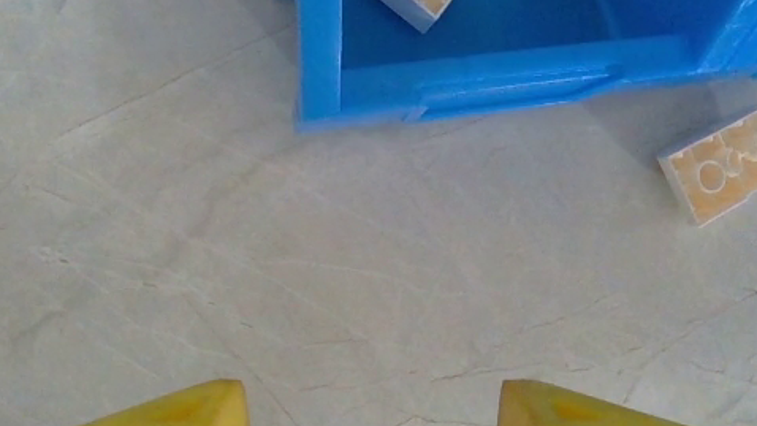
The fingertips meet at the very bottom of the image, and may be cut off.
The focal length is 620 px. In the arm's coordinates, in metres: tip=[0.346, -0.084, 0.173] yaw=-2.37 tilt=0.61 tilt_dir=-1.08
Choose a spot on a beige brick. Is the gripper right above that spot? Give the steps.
Beige brick: pixel (737, 160)
Going straight down, the gripper lands at: (294, 321)
Error right in the image ~ 0.182 m
Error up in the image ~ 0.064 m
Image right, in the arm's axes = (cos(yaw), sin(yaw)) = (cos(-2.37), sin(-2.37)) = (-0.717, -0.697)
Image up, in the arm's axes = (-sin(yaw), cos(yaw)) = (0.697, -0.717)
Move = error right * image right + error up * image up = 0.182 * (-0.717, -0.697) + 0.064 * (0.697, -0.717) = (-0.086, -0.173) m
New position = tip + move = (0.346, -0.084) + (-0.086, -0.173) = (0.260, -0.257) m
Length of the move = sqrt((-0.086)**2 + (-0.173)**2) = 0.193 m
Lined up (within 0.02 m)? 0.193 >= 0.02, so no
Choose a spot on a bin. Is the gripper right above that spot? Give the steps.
Bin: pixel (504, 91)
Going straight down, the gripper lands at: (294, 321)
Error right in the image ~ 0.068 m
Error up in the image ~ 0.082 m
Image right, in the arm's axes = (cos(yaw), sin(yaw)) = (cos(-2.37), sin(-2.37)) = (-0.717, -0.697)
Image up, in the arm's axes = (-sin(yaw), cos(yaw)) = (0.697, -0.717)
Move = error right * image right + error up * image up = 0.068 * (-0.717, -0.697) + 0.082 * (0.697, -0.717) = (0.008, -0.106) m
New position = tip + move = (0.346, -0.084) + (0.008, -0.106) = (0.354, -0.190) m
Length of the move = sqrt(0.008**2 + (-0.106)**2) = 0.106 m
Lined up (within 0.02 m)? 0.106 >= 0.02, so no
